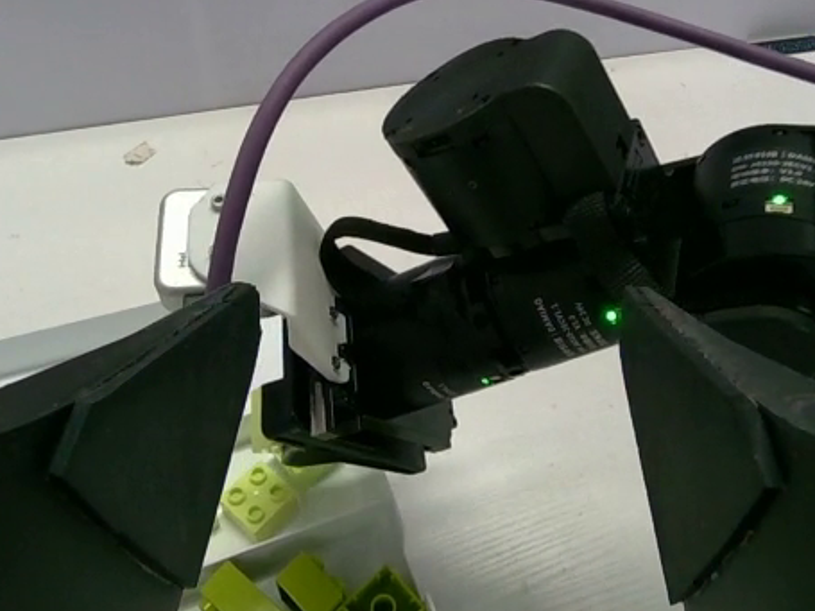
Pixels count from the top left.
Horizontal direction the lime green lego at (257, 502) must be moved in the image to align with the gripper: right.
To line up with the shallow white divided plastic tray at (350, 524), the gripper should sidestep left.
